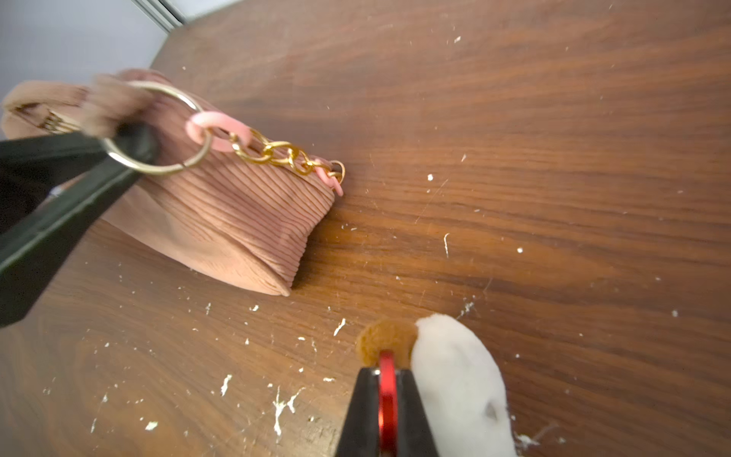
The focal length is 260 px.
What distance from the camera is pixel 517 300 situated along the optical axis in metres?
0.143

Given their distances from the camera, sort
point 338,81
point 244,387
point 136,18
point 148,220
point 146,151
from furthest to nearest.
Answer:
point 136,18
point 338,81
point 244,387
point 148,220
point 146,151

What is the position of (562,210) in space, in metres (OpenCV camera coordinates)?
(0.109, -0.011, 0.150)

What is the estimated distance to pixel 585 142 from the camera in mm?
159

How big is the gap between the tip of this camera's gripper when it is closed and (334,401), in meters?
0.091

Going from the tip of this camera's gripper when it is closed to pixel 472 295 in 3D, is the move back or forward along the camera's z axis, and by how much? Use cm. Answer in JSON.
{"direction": "forward", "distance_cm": 5.8}

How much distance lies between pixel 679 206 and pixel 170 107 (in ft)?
0.892

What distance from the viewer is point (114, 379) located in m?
0.260

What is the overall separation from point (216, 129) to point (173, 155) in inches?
1.06

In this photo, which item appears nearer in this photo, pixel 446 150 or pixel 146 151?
pixel 146 151

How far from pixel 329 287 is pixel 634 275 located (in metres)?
0.179

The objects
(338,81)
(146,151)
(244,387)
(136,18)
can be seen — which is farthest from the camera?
(136,18)

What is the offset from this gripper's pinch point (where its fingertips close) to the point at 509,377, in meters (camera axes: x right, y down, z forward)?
(0.068, 0.020, 0.036)

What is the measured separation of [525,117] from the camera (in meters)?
0.184

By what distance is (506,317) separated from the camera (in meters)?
0.142

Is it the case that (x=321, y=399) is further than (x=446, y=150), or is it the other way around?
(x=446, y=150)

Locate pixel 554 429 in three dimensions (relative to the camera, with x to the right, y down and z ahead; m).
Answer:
(0.081, 0.085, 0.117)

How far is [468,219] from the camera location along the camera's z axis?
0.173m

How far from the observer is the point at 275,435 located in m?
0.172

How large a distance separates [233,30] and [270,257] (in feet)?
1.733

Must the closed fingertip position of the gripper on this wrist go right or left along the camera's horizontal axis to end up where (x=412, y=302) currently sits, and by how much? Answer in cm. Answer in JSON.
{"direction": "right", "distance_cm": 2.3}

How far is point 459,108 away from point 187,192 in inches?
8.05

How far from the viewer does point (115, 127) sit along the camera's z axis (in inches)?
5.21

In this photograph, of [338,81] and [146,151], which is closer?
[146,151]

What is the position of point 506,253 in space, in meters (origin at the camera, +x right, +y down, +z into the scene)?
(0.078, 0.013, 0.154)

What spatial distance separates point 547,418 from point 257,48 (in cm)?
54.8

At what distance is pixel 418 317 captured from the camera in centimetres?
16.1
